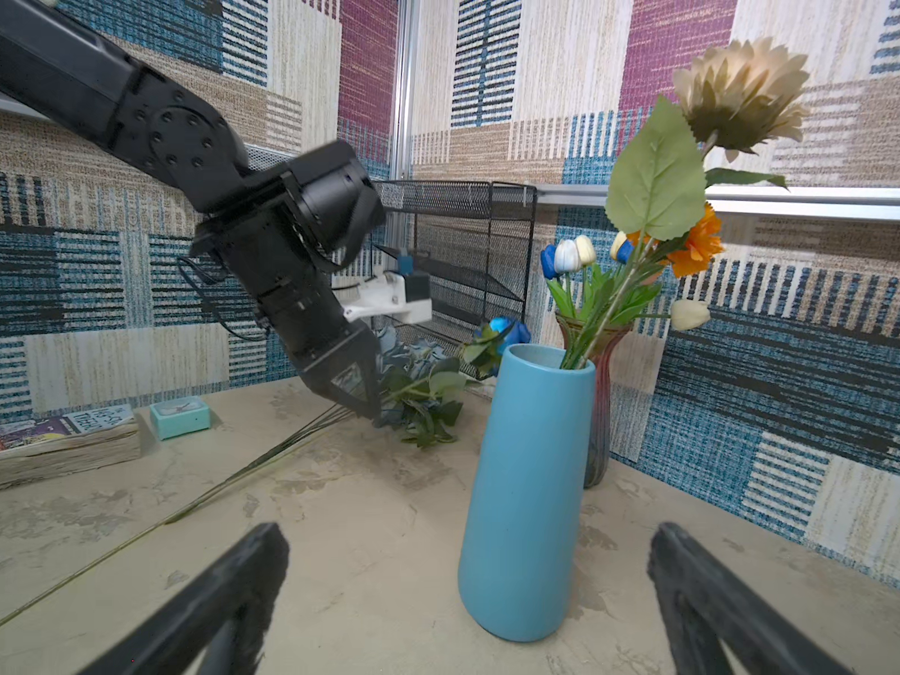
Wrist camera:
the blue vase at pixel (516,563) span across: 0.085 m.
